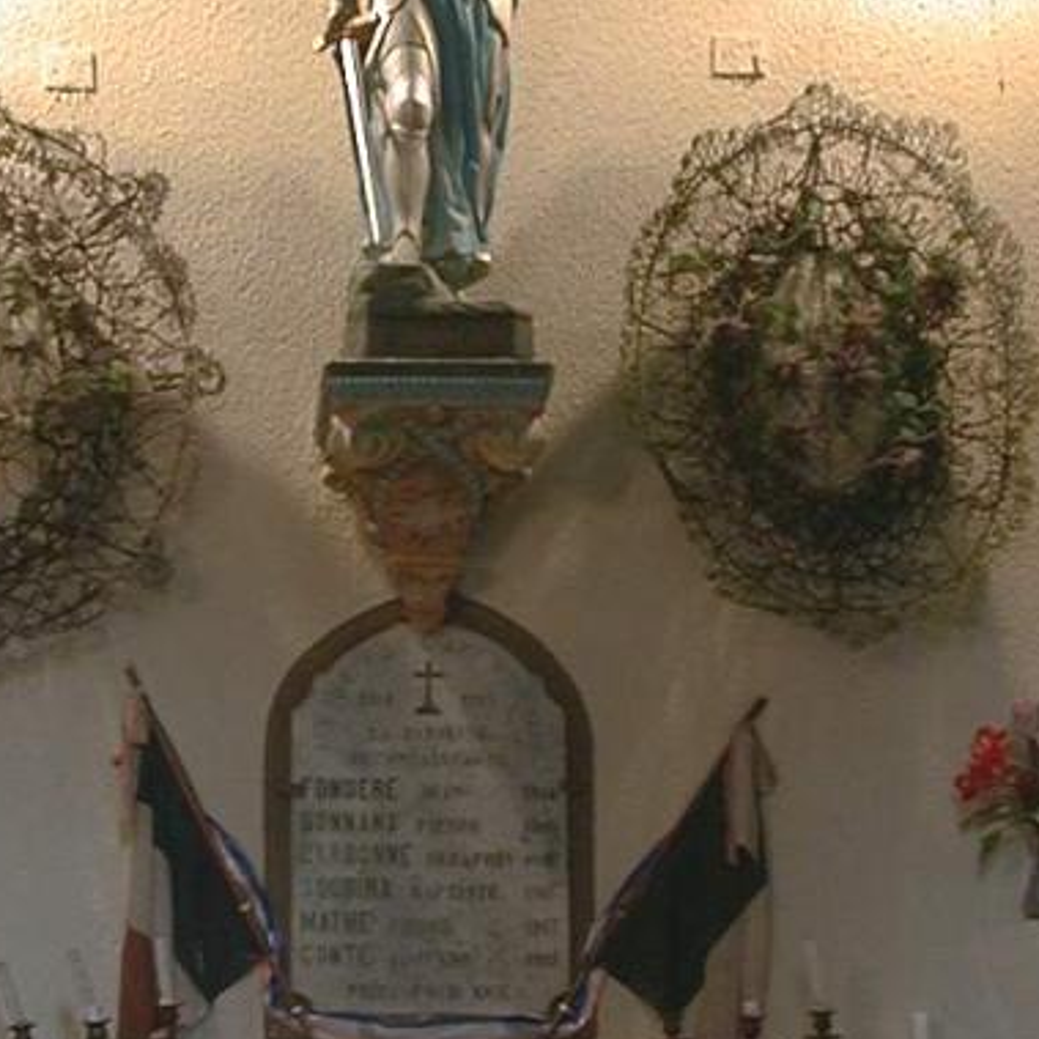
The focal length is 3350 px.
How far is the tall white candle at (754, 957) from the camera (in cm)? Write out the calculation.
Edge pixels: (763, 893), (761, 1022)
Real span ≈ 22.7 cm
Span in the image = sqrt((763 - 761)^2 + (1022 - 893)^2) = 129 px
Depth = focal length * real span / span in the image = 3350 * 22.7 / 129 = 589.5 cm
